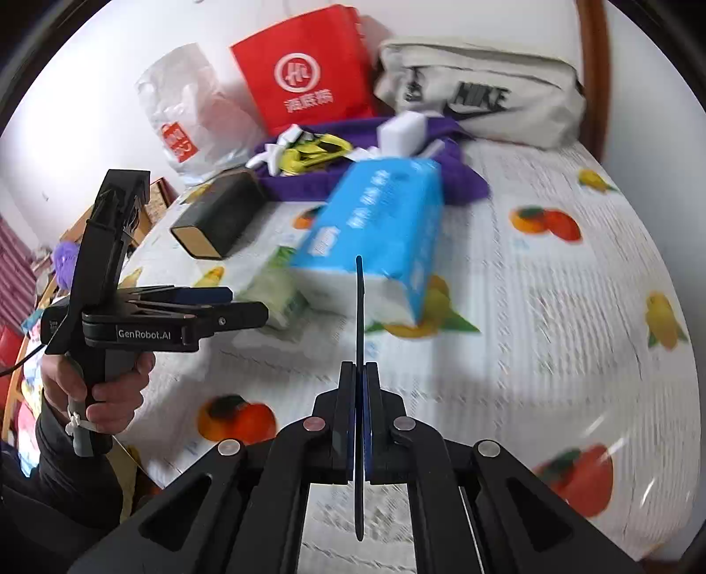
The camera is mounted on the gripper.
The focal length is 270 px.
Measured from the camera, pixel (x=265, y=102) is 417 millimeters away.
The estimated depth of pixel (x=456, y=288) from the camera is 208 millimeters.
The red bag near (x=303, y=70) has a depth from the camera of 354 millimeters.
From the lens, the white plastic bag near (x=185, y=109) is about 350 millimeters away.
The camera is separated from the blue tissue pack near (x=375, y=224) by 185 millimeters.
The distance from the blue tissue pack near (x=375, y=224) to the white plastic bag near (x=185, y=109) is 503 millimeters.
